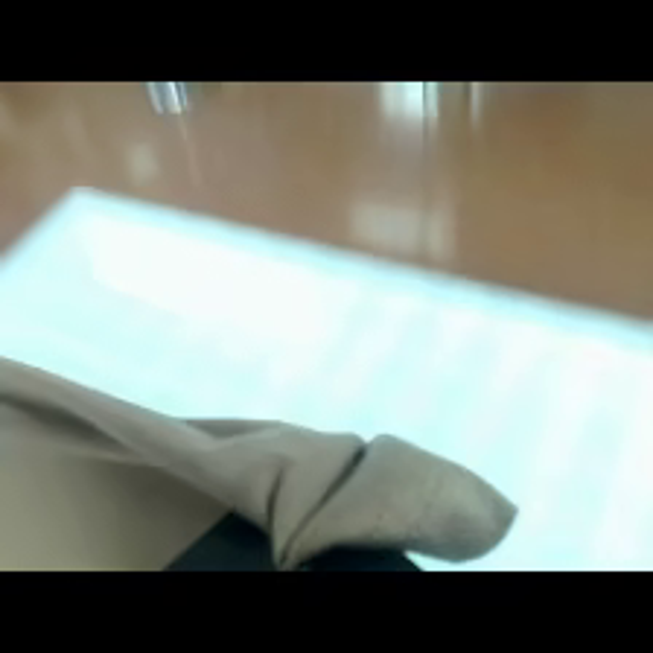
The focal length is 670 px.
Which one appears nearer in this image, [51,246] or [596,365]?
[596,365]

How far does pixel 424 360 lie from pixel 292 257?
0.204 meters

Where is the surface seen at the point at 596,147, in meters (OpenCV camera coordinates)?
(0.343, -0.237, 0.736)

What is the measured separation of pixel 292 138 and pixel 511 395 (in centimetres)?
46.0

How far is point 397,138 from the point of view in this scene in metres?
0.811

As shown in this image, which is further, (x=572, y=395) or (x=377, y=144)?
(x=377, y=144)

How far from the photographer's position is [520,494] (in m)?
0.515

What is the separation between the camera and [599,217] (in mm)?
678

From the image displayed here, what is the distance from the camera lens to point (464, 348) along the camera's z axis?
0.612m

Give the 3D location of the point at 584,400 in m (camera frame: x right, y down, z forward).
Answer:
(0.250, 0.031, 0.556)

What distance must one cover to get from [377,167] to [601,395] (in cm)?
38.0

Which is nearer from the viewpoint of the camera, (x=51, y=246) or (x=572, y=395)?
(x=572, y=395)

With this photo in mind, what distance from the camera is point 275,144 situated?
85.5cm

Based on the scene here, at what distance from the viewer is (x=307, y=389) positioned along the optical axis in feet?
2.054

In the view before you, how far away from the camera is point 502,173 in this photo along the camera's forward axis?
740mm

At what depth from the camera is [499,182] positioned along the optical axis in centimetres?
73.4

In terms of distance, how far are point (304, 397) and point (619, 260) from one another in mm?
329

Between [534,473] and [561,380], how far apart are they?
95 mm

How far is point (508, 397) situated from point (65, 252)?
548mm

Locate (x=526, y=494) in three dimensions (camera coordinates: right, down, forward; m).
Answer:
(0.187, 0.101, 0.514)

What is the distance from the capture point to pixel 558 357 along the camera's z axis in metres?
0.587
